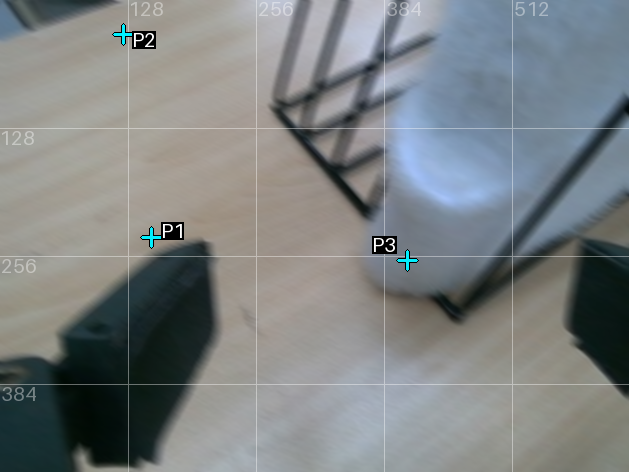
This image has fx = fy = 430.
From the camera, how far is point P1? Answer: roughly 21.6 cm
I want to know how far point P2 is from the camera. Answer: roughly 32.0 cm
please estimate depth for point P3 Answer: roughly 15.9 cm
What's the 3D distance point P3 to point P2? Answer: roughly 28.4 cm
